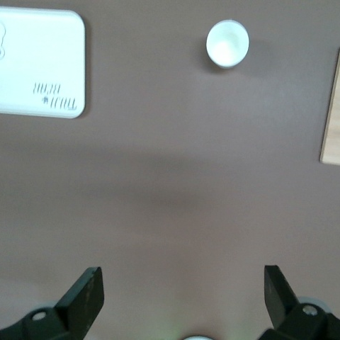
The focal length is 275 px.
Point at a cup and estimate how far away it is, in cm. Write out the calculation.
Position in the image: (227, 44)
Opposite edges: (206, 44), (248, 44)
Size in the image = 248 - 206 = 42 px
Physical size: about 7.8 cm
Distance = focal length * physical size / size in the image = 275 * 7.8 / 42 = 51.1 cm
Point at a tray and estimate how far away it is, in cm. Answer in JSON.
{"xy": [26, 79], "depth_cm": 61.3}
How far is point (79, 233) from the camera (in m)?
0.674
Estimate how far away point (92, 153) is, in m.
0.634
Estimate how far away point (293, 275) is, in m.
0.647
